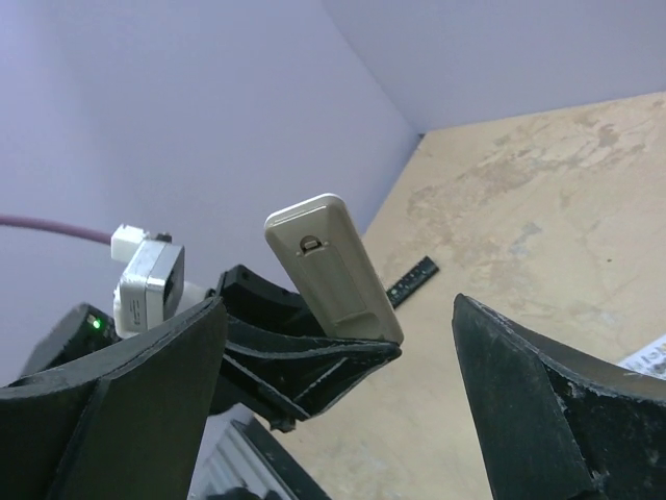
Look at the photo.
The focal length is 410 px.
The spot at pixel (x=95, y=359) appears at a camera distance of 9 cm.
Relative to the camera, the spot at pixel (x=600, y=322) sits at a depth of 45 cm.
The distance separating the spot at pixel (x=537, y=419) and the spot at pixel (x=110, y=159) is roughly 67 cm.
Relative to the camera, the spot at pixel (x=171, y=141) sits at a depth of 65 cm.
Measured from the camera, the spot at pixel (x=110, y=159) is 61 cm away.
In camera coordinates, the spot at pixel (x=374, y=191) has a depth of 90 cm.
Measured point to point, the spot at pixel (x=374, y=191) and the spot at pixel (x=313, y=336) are 67 cm apart.
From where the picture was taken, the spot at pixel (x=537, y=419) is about 8 cm away.
